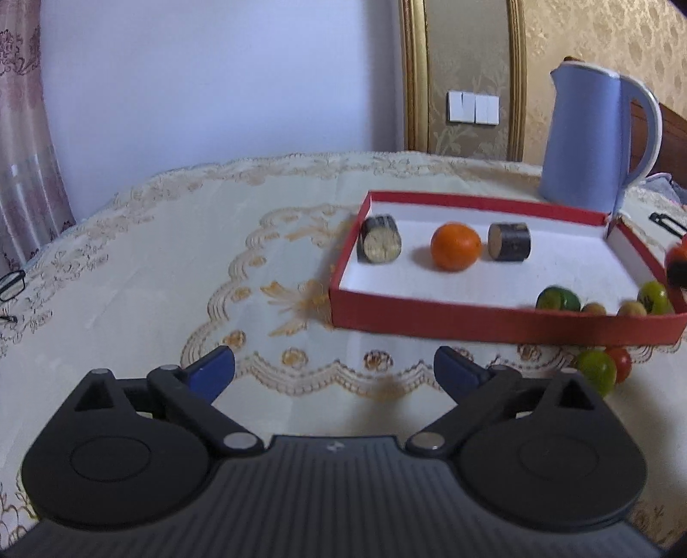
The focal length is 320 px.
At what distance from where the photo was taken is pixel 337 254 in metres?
0.30

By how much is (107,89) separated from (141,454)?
1160 mm

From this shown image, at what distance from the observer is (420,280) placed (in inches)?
10.15

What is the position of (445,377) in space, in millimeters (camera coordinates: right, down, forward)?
(45, 43, 120)

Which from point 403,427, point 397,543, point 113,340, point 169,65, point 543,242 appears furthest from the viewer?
point 169,65

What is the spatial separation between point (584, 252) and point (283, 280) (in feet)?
1.06

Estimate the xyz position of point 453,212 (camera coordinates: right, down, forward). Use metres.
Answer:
(0.130, -0.066, 0.335)

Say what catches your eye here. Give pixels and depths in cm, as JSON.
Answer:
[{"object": "embroidered tablecloth", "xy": [180, 257], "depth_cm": 31.9}, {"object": "green tomato", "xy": [597, 371], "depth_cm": 12.9}, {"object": "red tray", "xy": [493, 319], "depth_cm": 17.9}]

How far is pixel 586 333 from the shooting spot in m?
0.17

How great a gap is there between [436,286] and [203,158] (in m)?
0.89

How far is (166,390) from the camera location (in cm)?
7.7

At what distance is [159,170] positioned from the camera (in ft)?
2.93

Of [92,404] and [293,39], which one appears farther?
[293,39]

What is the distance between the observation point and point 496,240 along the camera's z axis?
265 mm

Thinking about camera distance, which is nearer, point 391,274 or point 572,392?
point 572,392

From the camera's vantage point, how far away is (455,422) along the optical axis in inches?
2.61

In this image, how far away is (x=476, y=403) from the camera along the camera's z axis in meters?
0.07

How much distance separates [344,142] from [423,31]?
16.50 inches
